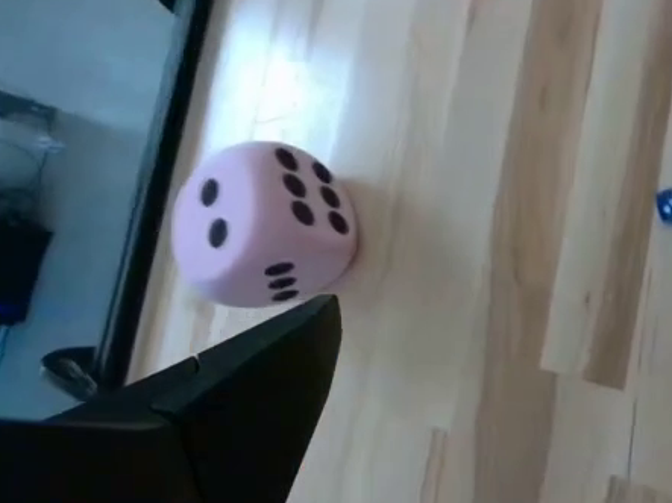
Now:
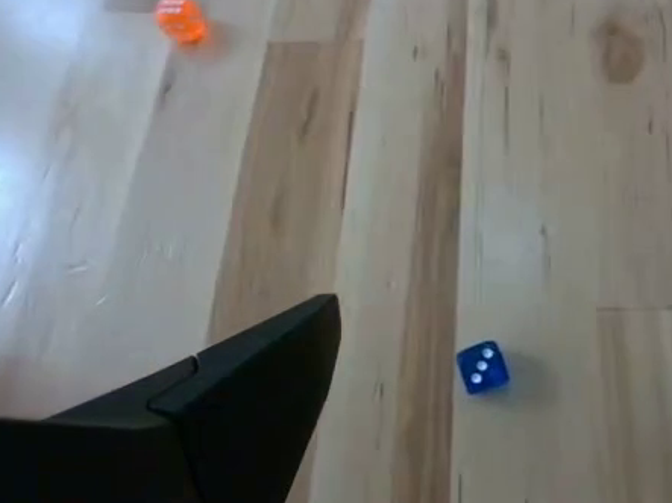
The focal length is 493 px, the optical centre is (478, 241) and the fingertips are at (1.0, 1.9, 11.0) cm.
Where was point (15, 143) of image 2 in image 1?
[380, 59]
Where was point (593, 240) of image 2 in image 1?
out of view
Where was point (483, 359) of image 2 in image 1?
out of view
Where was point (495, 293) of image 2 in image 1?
out of view
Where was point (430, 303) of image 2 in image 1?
[642, 160]
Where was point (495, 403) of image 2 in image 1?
out of view
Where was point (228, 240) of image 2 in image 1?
[513, 115]
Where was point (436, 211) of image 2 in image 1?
[653, 97]
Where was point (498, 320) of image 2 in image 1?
out of view
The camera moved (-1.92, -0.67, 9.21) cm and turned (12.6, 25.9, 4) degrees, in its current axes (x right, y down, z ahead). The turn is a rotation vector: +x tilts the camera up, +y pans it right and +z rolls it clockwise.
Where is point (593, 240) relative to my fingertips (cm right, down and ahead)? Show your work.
In image 1: out of view, so can't triangulate
Depth ≈ 17.8 cm
Right of the camera = (x - centre x) × depth / focal length = (593 - 478) × 17.8 / 493 = 4.2 cm
Down from the camera = (y - centre y) × depth / focal length = (240 - 241) × 17.8 / 493 = 0.0 cm
Offset = (right, down, depth) - fingertips = (4.2, 0.0, 17.8) - (1.0, 1.9, 11.0) = (3.2, -1.9, 6.8) cm
Between the fingers? no
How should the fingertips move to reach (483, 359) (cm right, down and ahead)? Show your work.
In image 1: out of view, so can't triangulate
Depth ≈ 15.6 cm
Right of the camera = (x - centre x) × depth / focal length = (483 - 478) × 15.6 / 493 = 0.2 cm
Down from the camera = (y - centre y) × depth / focal length = (359 - 241) × 15.6 / 493 = 3.7 cm
Offset = (right, down, depth) - fingertips = (0.2, 3.7, 15.6) - (1.0, 1.9, 11.0) = (-0.8, 1.8, 4.6) cm
Between the fingers? no
